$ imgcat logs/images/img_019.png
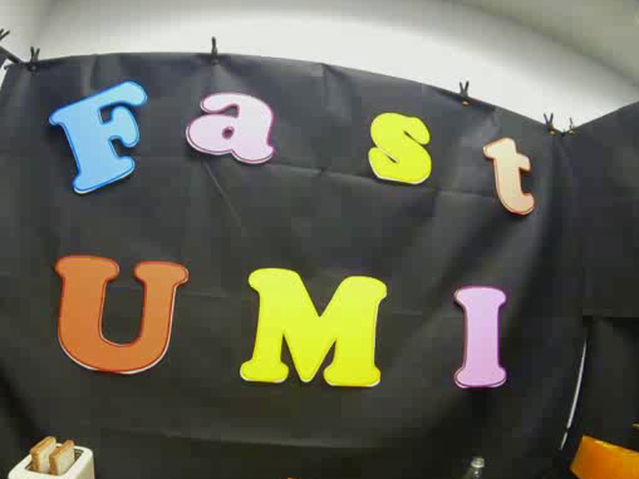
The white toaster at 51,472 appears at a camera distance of 437 mm.
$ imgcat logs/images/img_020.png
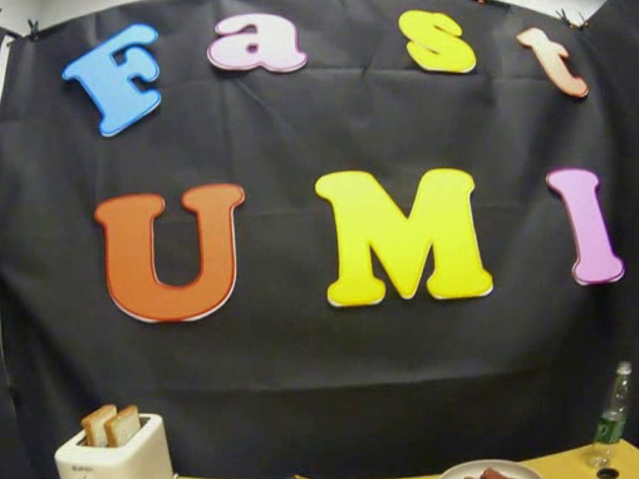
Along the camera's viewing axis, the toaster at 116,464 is 367 mm out.
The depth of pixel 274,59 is 824 mm.
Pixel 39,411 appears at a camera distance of 602 mm.
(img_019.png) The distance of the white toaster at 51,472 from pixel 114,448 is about 244 mm.
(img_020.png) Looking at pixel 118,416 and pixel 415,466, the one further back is pixel 415,466.
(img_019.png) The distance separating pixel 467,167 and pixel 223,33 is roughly 819 mm.
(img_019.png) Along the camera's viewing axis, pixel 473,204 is 1060 mm out.
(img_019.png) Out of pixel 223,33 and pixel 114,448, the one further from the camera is pixel 223,33.
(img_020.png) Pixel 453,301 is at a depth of 745 mm.
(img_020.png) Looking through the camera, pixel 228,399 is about 657 mm away.
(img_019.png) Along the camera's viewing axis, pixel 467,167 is 1098 mm out.
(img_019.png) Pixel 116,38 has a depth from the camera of 954 mm.
